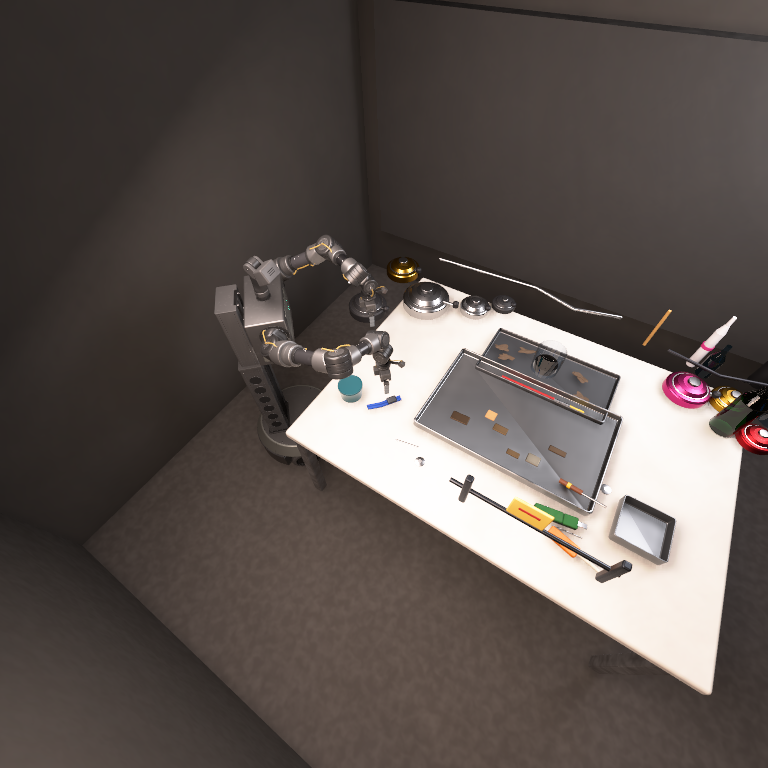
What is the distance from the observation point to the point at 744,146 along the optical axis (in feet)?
5.95

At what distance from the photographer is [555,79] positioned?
2.02m

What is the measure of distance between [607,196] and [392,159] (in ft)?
4.82

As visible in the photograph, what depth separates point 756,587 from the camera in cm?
215.2

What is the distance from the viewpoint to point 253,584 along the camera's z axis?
222.2cm

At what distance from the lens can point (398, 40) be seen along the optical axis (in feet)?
7.52

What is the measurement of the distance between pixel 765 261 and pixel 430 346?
5.941 feet

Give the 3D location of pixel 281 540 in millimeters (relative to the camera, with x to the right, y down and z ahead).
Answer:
(-618, 944, 2361)

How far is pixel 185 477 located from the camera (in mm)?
2615

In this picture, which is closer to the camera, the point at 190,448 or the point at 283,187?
the point at 283,187

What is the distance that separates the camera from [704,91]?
69.34 inches

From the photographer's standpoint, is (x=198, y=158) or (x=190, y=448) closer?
(x=198, y=158)

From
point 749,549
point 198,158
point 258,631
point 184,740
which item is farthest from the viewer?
point 749,549

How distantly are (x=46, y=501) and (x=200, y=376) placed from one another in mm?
1024

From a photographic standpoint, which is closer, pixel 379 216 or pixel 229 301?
pixel 229 301

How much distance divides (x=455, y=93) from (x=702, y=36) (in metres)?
1.17

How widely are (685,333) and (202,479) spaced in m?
3.33

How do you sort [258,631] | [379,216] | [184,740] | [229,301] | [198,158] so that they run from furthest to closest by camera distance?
1. [379,216]
2. [258,631]
3. [198,158]
4. [229,301]
5. [184,740]

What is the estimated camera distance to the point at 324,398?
205.6cm

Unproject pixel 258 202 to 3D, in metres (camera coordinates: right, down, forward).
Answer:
(-0.767, -1.109, 2.391)

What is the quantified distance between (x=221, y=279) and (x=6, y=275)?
1025 millimetres

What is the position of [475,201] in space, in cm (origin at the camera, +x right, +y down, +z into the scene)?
(63.7, -127.1, 272.4)

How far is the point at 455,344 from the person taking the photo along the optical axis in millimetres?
2256
